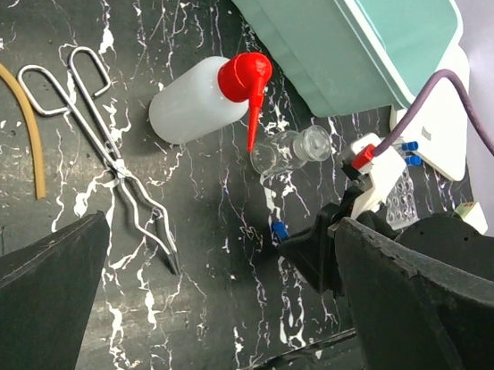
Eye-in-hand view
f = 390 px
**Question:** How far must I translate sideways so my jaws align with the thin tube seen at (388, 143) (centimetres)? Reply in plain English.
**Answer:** For the fingers to line up with the thin tube seen at (388, 143), the hand should shift 14.2 cm to the right.

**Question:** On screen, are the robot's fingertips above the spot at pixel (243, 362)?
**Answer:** Yes.

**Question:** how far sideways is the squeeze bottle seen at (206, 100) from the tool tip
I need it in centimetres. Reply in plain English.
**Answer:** Taken left-right from the claw, the squeeze bottle seen at (206, 100) is located 1.2 cm to the left.

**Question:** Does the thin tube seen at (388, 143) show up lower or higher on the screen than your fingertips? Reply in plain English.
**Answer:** In the 2D image, the thin tube seen at (388, 143) appears higher than the fingertips.

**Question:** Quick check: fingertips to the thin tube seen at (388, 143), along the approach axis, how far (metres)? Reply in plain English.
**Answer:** The remaining forward travel before the fingers are even with the thin tube seen at (388, 143) is 0.145 m.

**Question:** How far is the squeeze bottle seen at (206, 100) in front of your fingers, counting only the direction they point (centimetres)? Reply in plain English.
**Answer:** The forward distance from the fingertips along the gripper's axis to the squeeze bottle seen at (206, 100) is 16.2 cm.

